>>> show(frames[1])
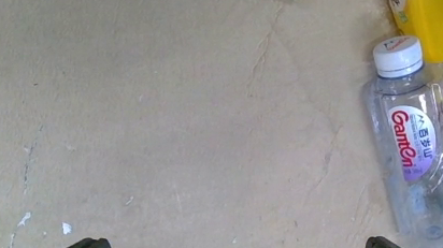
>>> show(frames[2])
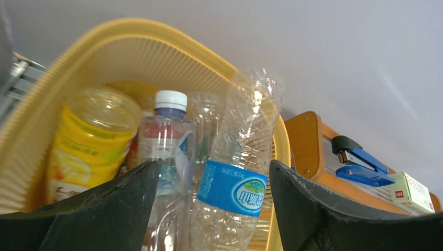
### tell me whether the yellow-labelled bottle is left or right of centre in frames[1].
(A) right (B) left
(A)

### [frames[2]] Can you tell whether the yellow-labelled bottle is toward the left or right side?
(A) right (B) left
(B)

